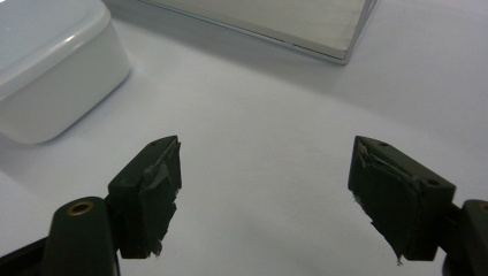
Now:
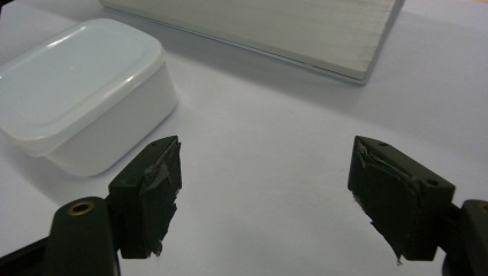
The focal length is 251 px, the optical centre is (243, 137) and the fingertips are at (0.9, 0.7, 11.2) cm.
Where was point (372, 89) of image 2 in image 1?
[353, 69]
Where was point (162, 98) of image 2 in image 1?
[114, 64]
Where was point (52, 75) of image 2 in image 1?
out of view
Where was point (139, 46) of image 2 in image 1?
[82, 7]
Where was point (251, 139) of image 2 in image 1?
[222, 116]
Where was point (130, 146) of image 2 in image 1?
[82, 115]
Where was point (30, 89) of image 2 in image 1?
out of view
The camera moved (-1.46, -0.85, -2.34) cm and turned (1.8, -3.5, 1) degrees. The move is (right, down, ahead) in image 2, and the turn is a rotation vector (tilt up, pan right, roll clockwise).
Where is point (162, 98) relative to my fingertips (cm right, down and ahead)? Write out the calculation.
In image 1: (114, 64)
Lens distortion: small
Corrected for the turn = (114, 64) rotated by (-1.8, 3.5, -1) degrees = (133, 76)
Shift in x = 133 - 162 = -29 px
Pixels from centre = 133 - 243 = -110 px
Depth = (focal length × move right - pixels from centre × move ahead) / shift = (251 × (-1.46) - (-110) × (-2.34)) / (-29) = (-366.46 - 257.4) / (-29) = -623.86 / (-29) = 21.5 cm
Right of the camera = (x - centre x) × depth / focal length = (162 - 243) × 21.5 / 251 = -6.9 cm
Down from the camera = (y - centre y) × depth / focal length = (98 - 137) × 21.5 / 251 = -3.3 cm
From the fingertips = (right, down, depth) - fingertips = (-6.9, -3.3, 21.5) - (0.9, 0.7, 11.2) = (-7.8, -4.0, 10.3) cm
Between the fingers? no
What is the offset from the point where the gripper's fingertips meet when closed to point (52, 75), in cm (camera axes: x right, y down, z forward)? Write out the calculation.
In image 1: out of view, so can't triangulate
Depth by eye ≈ 19.1 cm
Right of the camera ≈ -14.7 cm
Down from the camera ≈ -4.8 cm
From the fingertips = (right, down, depth) - fingertips = (-14.7, -4.8, 19.1) - (0.9, 0.7, 11.2) = (-15.6, -5.5, 7.9) cm
Between the fingers? no
